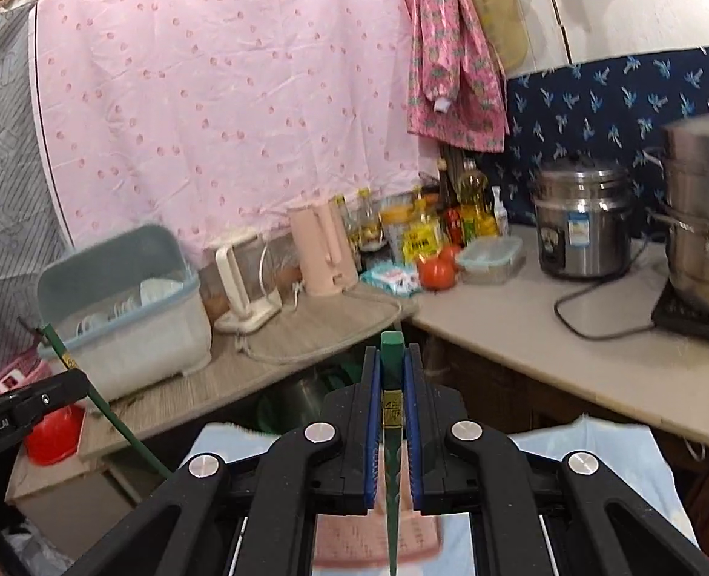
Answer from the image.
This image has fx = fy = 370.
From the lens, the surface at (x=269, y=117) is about 37.6 inches away.
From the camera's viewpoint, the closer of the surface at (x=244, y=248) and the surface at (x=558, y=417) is the surface at (x=558, y=417).
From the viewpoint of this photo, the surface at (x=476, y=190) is 40.3 inches away.
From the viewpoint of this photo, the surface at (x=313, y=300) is 39.0 inches away.
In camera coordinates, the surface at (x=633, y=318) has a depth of 22.8 inches.
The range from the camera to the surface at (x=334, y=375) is 37.3 inches.
